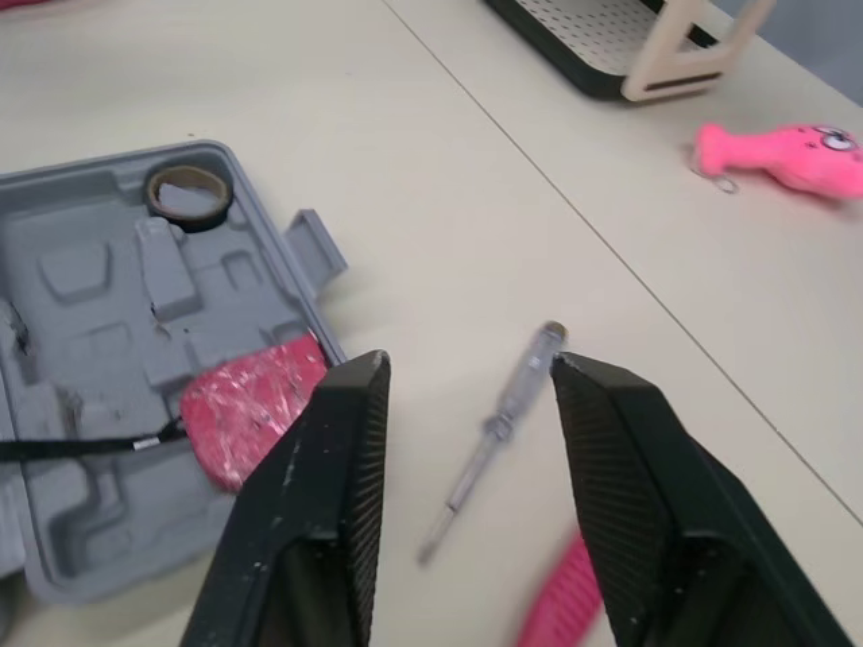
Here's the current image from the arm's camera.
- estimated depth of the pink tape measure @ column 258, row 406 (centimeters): 20.1
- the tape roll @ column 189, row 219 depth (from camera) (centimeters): 25.2
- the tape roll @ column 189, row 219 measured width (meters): 0.045
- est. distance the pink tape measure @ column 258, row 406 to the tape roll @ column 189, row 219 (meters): 0.109
